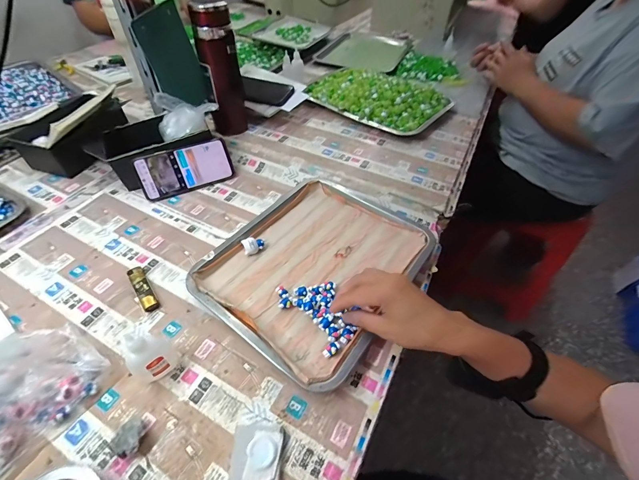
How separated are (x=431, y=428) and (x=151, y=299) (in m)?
0.914

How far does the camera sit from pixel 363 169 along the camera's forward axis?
0.596 meters

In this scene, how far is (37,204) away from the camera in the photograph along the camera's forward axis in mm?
546

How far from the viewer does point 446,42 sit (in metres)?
0.919

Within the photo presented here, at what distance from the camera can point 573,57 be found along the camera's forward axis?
22.62 inches

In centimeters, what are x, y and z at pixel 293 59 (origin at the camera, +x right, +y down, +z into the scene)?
(-6.8, -46.9, 80.4)

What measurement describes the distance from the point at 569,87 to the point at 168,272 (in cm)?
81.3

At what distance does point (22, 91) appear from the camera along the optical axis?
703mm

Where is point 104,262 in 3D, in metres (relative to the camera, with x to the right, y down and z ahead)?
(-0.328, 0.034, 0.470)

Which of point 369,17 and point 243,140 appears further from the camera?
point 369,17

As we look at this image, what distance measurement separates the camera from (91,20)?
3.287 ft

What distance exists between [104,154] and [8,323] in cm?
29.1

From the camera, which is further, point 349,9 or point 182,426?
point 349,9

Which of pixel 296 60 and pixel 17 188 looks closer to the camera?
pixel 17 188

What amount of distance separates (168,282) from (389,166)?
438 millimetres

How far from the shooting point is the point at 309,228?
0.521m

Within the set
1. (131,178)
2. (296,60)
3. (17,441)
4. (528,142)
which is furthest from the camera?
(296,60)

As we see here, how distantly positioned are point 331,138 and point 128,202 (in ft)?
1.362

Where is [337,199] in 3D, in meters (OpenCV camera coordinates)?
(0.032, -0.074, 0.560)

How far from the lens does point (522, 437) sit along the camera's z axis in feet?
2.888

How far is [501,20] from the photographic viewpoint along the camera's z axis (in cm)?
110.7

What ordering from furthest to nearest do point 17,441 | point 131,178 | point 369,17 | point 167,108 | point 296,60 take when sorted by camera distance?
point 369,17
point 296,60
point 167,108
point 131,178
point 17,441

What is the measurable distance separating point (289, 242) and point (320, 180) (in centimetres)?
15.0
